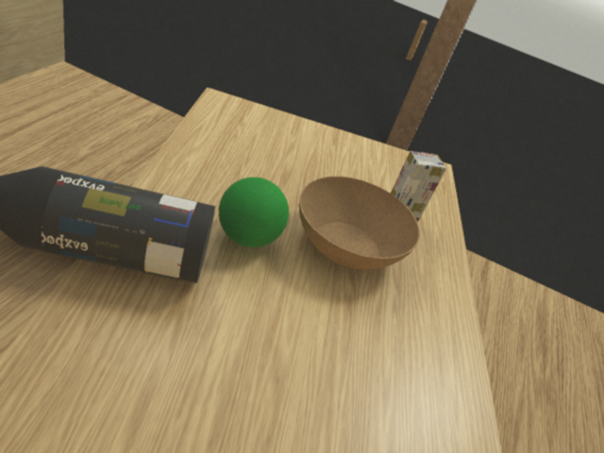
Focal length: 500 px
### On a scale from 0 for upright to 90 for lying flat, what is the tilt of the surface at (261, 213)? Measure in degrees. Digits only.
38

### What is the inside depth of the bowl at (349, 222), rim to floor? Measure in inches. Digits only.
1.6

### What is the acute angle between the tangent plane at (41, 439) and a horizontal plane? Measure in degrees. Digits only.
0

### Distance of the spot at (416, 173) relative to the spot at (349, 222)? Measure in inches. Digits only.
3.5

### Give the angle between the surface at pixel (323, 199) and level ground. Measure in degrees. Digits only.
54

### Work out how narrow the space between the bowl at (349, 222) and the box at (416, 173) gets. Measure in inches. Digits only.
0.4

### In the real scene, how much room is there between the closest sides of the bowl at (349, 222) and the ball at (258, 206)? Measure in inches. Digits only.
0.4

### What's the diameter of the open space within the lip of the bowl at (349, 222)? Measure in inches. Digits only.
4.8

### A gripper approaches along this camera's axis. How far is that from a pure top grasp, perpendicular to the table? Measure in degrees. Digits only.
52

